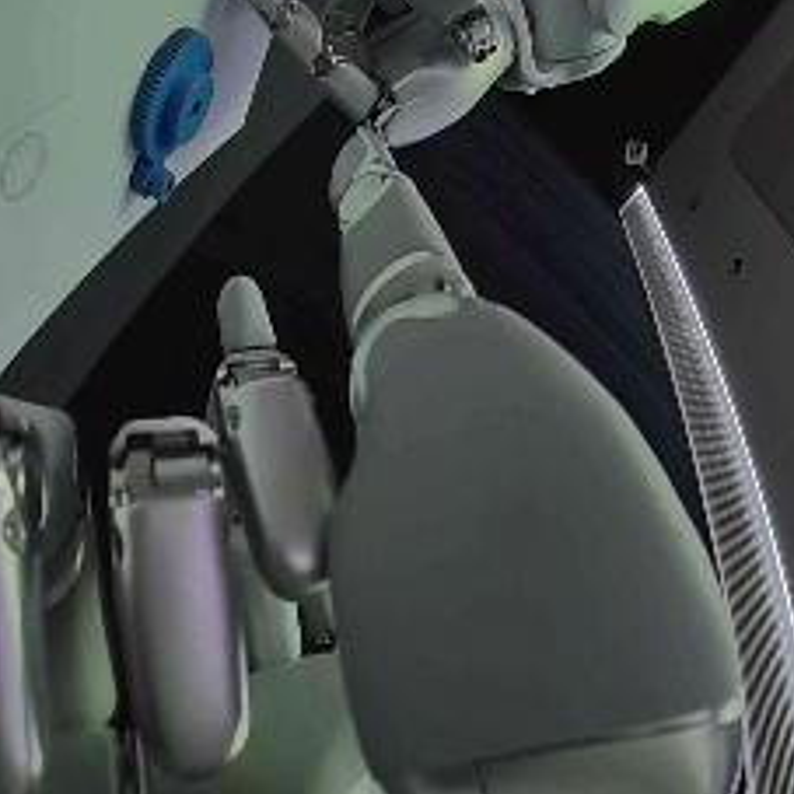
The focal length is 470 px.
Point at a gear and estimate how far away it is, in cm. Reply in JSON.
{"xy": [173, 99], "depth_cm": 21.4}
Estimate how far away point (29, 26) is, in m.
0.112
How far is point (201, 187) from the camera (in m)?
0.381
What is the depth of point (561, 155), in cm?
220.6
